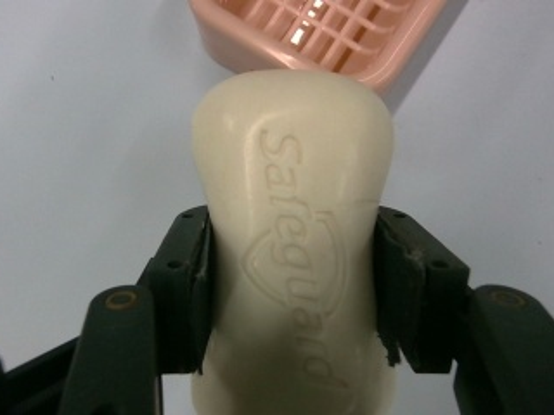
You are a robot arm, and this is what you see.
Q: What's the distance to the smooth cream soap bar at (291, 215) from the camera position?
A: 0.081 meters
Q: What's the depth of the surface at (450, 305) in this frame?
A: 0.072 meters
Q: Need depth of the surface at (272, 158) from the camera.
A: 0.081 meters
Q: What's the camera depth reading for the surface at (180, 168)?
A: 0.163 meters
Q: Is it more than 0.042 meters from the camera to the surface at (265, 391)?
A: yes
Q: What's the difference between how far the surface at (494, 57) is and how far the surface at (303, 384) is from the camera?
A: 0.078 meters
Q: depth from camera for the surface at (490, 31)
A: 0.161 meters
